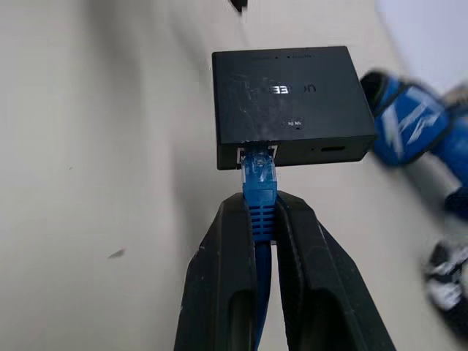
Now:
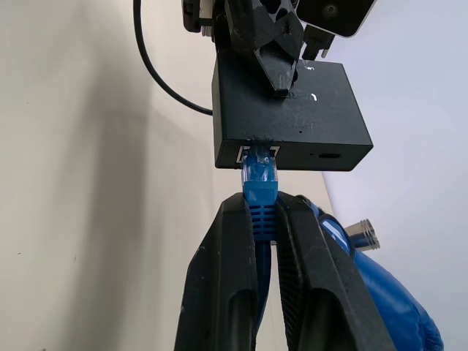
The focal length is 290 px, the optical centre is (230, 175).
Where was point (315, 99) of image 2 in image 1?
moved
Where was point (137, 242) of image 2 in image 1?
[196, 147]
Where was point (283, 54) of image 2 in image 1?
moved
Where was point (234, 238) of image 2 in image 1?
on the gripper
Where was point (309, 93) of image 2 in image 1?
moved
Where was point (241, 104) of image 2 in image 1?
on the gripper
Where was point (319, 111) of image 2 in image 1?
moved
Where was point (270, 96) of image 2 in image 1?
moved
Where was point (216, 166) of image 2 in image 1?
on the gripper
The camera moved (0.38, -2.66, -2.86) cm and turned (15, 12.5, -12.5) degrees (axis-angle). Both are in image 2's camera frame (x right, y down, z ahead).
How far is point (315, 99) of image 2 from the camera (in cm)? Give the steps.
Match in image 1: it moved, so can't triangulate
Depth by eye: about 11.5 cm
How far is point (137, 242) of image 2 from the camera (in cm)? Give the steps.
Match in image 1: (196, 147)
Lens distortion: small
Corrected for the turn = (196, 147) rotated by (-15, -12.5, 12.5) degrees = (128, 209)
Parallax in y = 209 - 242 = -33 px
Pixels from centre = 209 - 175 = 34 px
Depth = (focal length * move down - pixels from centre * move ahead) / parallax = (290 * (-2.66) - 34 * (-2.86)) / (-33) = (-771.4 - (-97.24)) / (-33) = -674.16 / (-33) = 20.4 cm
